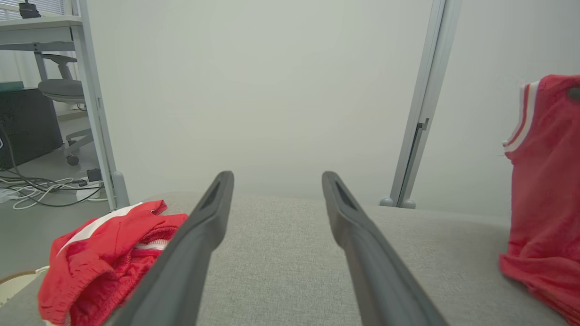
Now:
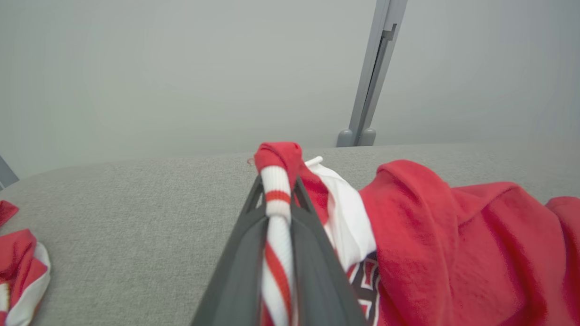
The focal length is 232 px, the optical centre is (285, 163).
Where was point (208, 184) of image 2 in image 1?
[280, 211]
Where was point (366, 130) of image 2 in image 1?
[406, 201]
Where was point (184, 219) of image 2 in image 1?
[266, 226]
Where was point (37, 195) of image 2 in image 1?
[176, 201]
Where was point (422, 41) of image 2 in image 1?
[452, 132]
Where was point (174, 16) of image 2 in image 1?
[268, 105]
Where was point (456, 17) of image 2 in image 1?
[481, 116]
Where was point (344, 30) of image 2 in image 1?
[386, 121]
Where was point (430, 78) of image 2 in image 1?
[463, 162]
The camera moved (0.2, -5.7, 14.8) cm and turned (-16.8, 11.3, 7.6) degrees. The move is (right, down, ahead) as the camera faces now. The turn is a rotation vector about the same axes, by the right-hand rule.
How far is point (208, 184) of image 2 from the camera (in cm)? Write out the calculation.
Same point in image 1: (280, 211)
Lens distortion: small
With the camera's turn undone = (280, 211) rotated by (16.8, -11.3, -7.6) degrees = (236, 146)
Disparity in y = 146 - 184 = -38 px
Pixels from centre = 146 - 163 = -17 px
Depth = (focal length * move down - pixels from centre * move ahead) / disparity = (232 * (-5.7) - (-17) * 14.8) / (-38) = (-1322.4 - (-251.6)) / (-38) = -1070.8 / (-38) = 28.2 cm
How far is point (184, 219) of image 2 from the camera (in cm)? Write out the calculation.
Same point in image 1: (266, 226)
Lens distortion: small
With the camera's turn undone = (266, 226) rotated by (16.8, -11.3, -7.6) degrees = (224, 162)
Disparity in y = 162 - 219 = -57 px
Pixels from centre = 162 - 163 = -1 px
Depth = (focal length * move down - pixels from centre * move ahead) / disparity = (232 * (-5.7) - (-1) * 14.8) / (-57) = (-1322.4 - (-14.8)) / (-57) = -1307.6 / (-57) = 22.9 cm
